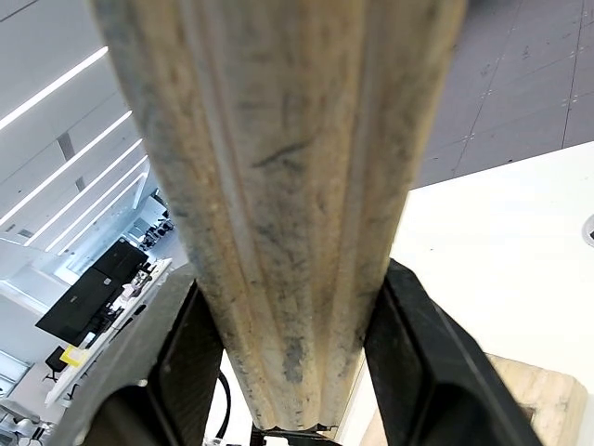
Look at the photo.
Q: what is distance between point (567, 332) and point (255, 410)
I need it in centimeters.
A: 27 centimeters.
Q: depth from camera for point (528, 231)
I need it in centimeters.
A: 31 centimeters.
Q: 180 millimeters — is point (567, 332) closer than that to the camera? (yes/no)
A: No.
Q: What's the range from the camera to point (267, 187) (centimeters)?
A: 5 centimeters.
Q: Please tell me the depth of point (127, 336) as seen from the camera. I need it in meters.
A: 0.06 meters.
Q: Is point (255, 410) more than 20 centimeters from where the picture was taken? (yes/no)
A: No.
